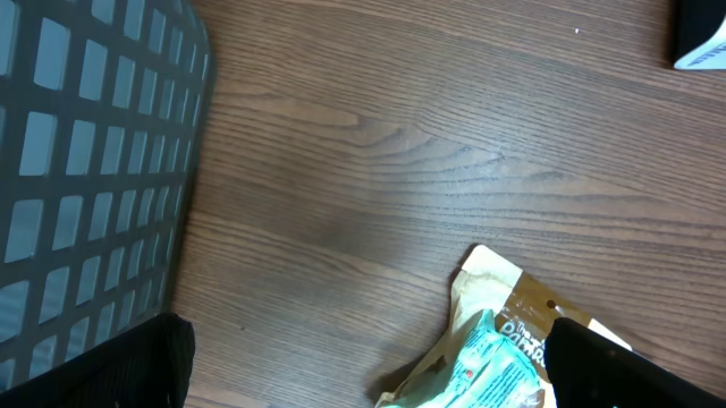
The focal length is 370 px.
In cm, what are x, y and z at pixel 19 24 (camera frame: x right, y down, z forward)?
(-12.4, -6.5, 13.1)

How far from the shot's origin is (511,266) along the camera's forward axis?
1.033 feet

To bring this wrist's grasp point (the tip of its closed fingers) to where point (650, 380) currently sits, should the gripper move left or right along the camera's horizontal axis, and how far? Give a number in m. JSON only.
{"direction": "right", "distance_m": 0.051}

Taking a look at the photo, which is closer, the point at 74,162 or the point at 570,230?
the point at 74,162

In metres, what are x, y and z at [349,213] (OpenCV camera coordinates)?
(-0.014, 0.008, 0.333)

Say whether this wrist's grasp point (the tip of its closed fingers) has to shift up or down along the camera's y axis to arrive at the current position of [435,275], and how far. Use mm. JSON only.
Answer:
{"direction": "down", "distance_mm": 31}

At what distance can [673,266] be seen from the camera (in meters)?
0.32

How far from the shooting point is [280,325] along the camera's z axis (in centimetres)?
34.6

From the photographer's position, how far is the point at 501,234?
32.8 cm

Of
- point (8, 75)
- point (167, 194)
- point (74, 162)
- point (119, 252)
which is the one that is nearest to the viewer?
point (8, 75)

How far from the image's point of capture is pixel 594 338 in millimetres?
80

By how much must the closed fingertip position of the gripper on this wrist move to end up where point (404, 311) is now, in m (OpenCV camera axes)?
(0.036, 0.064, 0.243)

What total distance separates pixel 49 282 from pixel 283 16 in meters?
0.26

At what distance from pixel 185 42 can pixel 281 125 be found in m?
0.10

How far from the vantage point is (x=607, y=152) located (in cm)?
31.8

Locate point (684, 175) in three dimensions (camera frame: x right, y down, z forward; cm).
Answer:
(27.7, -2.6, 31.7)

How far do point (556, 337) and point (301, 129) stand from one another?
278 mm

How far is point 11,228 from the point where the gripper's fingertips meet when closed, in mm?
152

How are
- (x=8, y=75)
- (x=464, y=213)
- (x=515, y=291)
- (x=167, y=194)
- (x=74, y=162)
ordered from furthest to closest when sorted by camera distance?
(x=464, y=213) → (x=515, y=291) → (x=167, y=194) → (x=74, y=162) → (x=8, y=75)

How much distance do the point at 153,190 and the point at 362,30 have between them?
21.4cm

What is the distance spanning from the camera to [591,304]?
33.0cm

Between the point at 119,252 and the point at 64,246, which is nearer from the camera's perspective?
the point at 64,246

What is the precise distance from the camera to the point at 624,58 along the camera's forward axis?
0.31 meters

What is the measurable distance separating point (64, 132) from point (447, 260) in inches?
11.06

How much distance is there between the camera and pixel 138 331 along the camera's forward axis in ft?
0.26

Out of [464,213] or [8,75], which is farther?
[464,213]

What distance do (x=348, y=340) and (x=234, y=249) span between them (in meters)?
0.14
